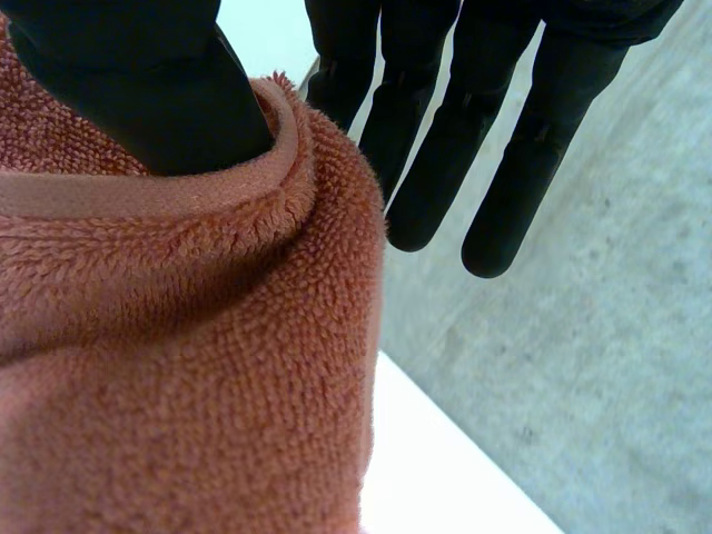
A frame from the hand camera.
Has pixel (656, 138) got more than 30 cm of space between it and the camera? Write 1 for yes and 0 for no. 1
Range to pixel (582, 141)? A rough figure will do. About 67 cm.
What's the distance to pixel (268, 35) from the camera position? A rough figure will do. About 89 cm.
